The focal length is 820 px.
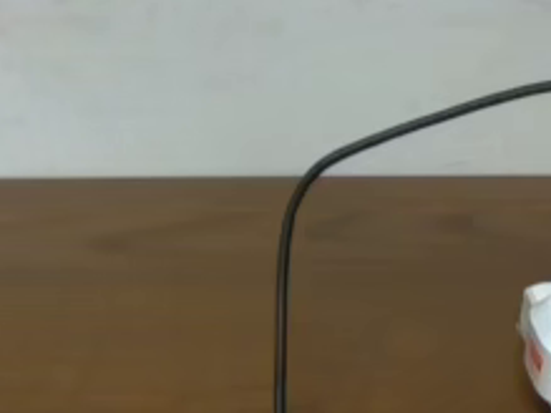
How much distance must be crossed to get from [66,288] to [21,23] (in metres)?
0.20

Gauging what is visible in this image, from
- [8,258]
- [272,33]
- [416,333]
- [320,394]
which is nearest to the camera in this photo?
[320,394]

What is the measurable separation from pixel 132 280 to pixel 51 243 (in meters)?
0.08

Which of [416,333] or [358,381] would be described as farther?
[416,333]

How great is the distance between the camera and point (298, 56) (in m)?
0.58

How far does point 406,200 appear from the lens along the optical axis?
1.890 ft

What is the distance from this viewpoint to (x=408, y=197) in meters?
0.58

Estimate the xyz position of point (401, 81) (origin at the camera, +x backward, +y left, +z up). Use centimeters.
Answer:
(-58.8, -9.1, 8.8)

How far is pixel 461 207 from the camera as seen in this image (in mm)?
560

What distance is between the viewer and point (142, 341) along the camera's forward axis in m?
0.43

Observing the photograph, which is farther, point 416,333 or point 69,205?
point 69,205

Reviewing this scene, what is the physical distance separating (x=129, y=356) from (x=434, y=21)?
312mm

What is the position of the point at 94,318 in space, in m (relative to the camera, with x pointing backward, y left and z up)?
(-0.452, 0.096, -0.061)

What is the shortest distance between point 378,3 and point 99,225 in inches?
9.36

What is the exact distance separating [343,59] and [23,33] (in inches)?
8.43

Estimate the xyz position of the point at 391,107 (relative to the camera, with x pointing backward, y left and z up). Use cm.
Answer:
(-59.5, -8.5, 7.1)

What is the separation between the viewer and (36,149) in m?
0.62

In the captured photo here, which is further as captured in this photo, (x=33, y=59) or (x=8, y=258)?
(x=33, y=59)

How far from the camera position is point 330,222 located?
54.6cm

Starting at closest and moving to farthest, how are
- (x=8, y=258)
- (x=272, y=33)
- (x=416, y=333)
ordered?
(x=416, y=333), (x=8, y=258), (x=272, y=33)

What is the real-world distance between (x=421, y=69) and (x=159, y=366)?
0.966 feet

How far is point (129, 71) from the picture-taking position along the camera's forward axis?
0.59 metres

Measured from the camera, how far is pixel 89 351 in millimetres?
425
